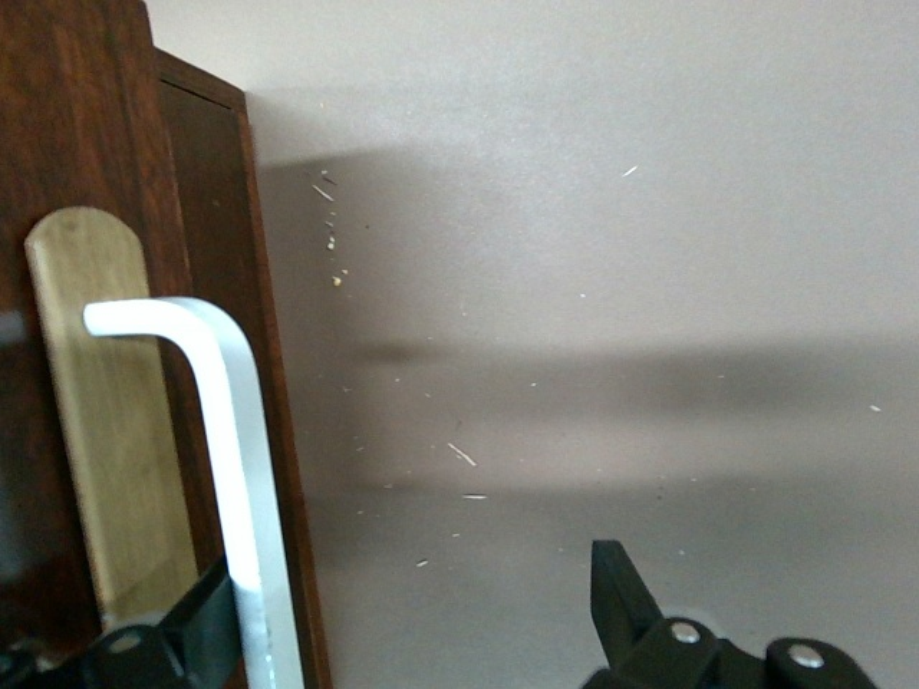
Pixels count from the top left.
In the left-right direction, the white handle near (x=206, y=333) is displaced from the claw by 4.6 cm left.
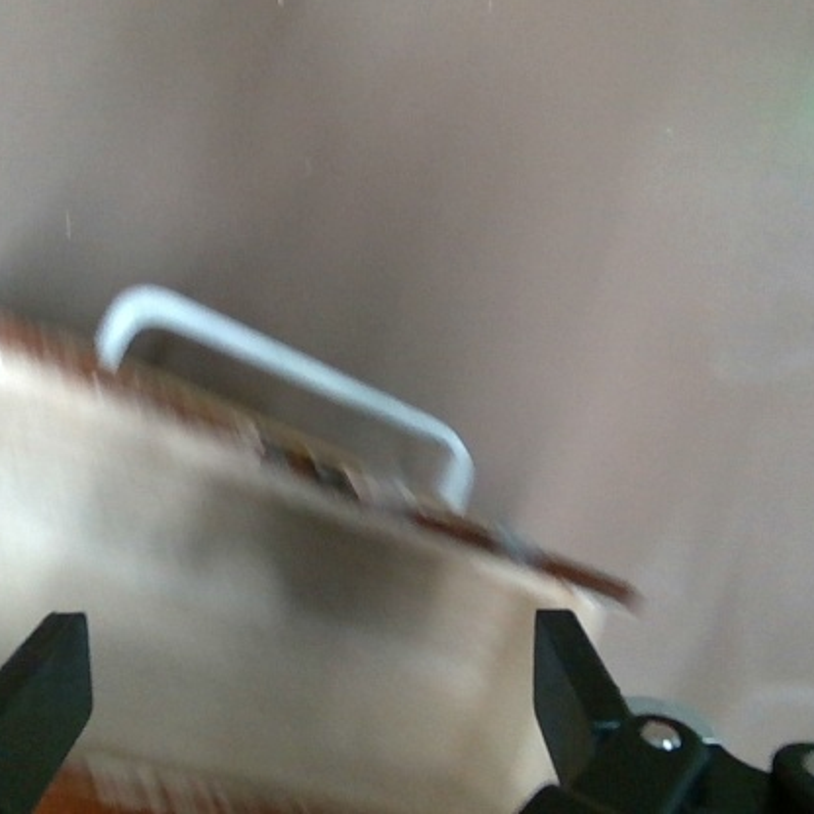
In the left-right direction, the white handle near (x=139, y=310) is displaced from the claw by 11.5 cm left.
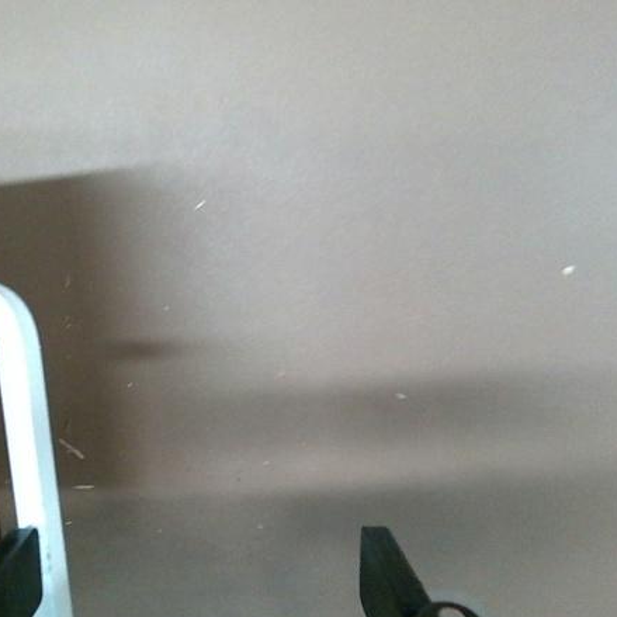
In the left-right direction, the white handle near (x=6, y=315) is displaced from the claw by 5.1 cm left.
